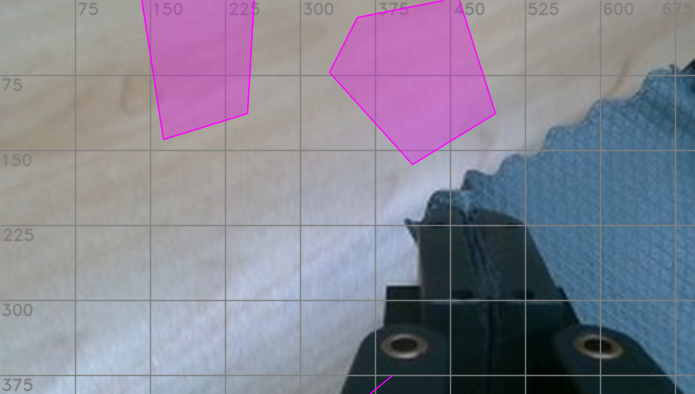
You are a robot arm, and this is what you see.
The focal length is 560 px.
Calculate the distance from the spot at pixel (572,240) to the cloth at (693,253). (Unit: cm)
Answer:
~3.4 centimeters
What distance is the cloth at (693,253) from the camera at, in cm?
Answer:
~12.7 centimeters
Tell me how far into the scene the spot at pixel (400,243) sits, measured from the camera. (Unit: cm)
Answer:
~14.3 centimeters
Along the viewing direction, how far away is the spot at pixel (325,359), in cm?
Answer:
~12.7 centimeters
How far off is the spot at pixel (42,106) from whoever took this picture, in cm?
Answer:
~15.9 centimeters
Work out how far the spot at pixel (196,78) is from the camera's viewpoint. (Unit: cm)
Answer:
~16.7 centimeters
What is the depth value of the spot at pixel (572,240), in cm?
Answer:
~12.2 centimeters
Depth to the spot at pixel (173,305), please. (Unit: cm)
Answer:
~13.2 centimeters
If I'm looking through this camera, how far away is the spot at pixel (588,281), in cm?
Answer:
~12.2 centimeters
